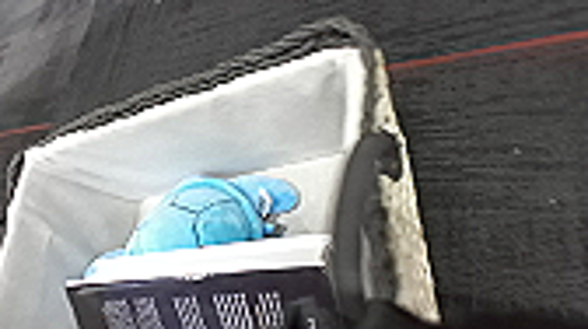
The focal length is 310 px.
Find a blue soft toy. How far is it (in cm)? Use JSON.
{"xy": [211, 215], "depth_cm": 31.0}
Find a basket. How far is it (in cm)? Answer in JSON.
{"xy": [218, 131], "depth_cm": 29.3}
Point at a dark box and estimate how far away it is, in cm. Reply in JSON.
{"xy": [194, 299], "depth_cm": 22.4}
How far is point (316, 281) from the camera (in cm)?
18.5
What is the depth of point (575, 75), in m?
0.274
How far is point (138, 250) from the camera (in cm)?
29.6
